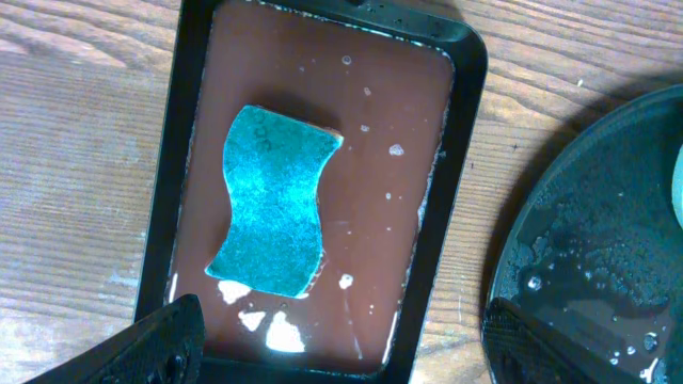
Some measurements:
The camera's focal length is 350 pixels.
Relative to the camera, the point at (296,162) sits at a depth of 22 cm.
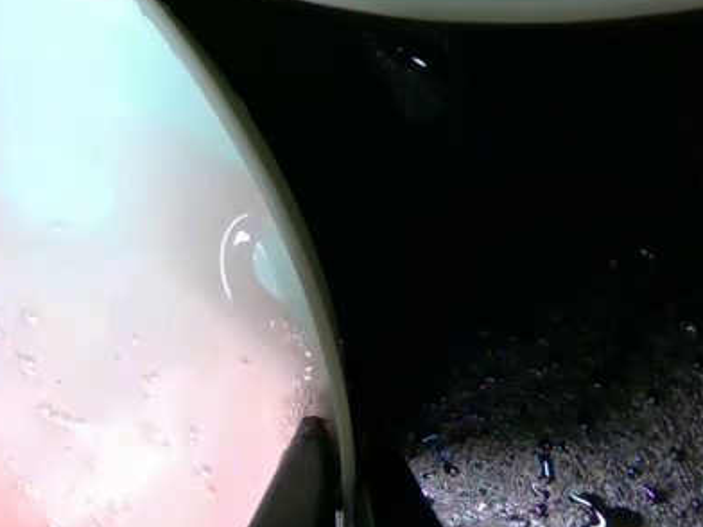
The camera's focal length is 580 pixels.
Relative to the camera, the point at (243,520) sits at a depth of 11 cm.
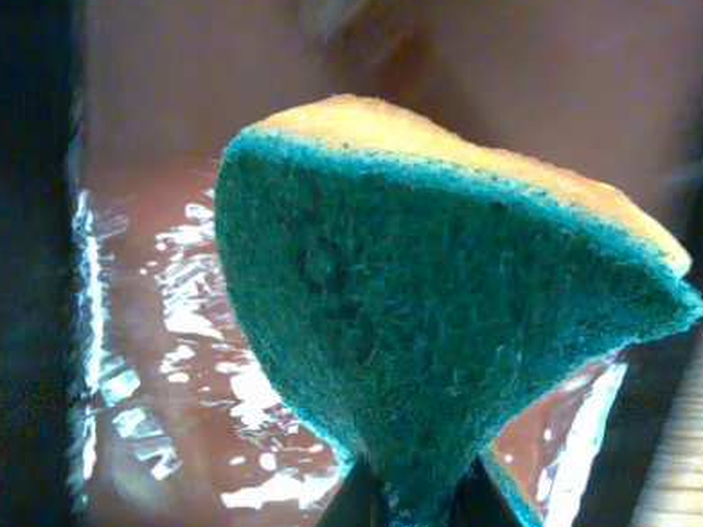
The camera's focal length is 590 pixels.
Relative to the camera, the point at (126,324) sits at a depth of 19 cm.
